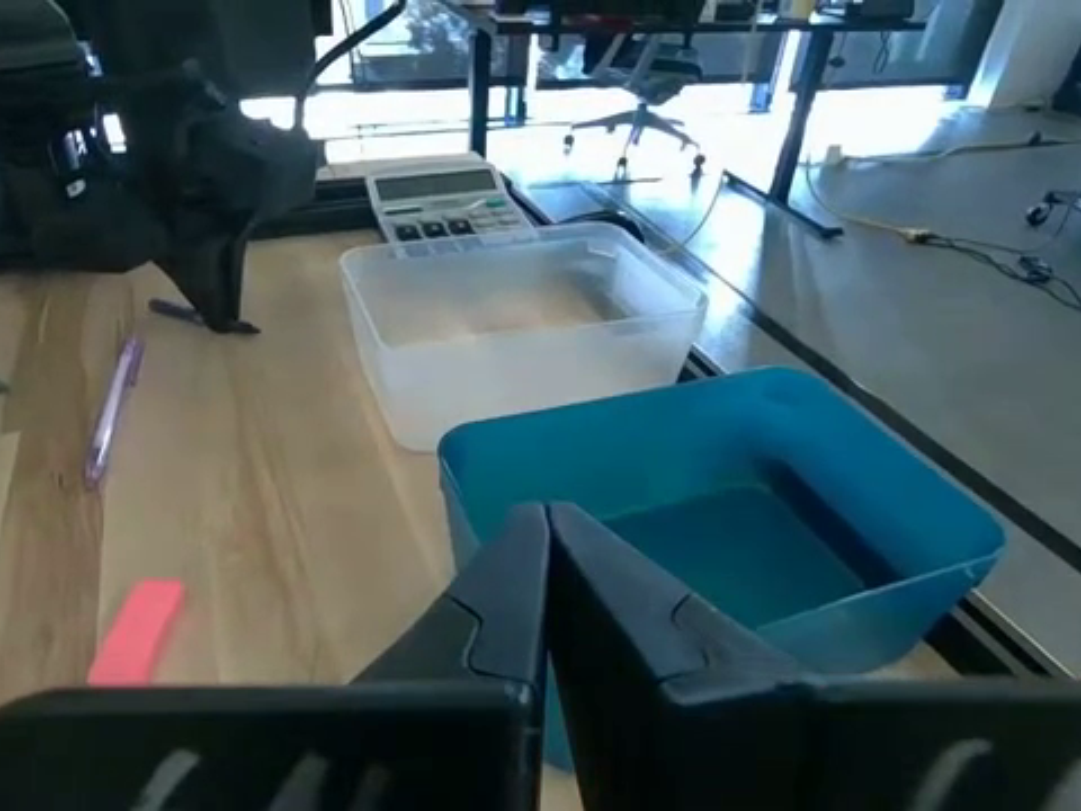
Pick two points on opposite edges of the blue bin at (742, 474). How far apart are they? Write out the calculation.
True size ≈ 18.9 cm
Opposite edges: (477, 423), (986, 574)
Size in the image = √((986 − 477)² + (574 − 423)²) = 531 px
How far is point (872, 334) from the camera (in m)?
2.250
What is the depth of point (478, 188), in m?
0.620
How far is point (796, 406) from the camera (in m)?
0.342
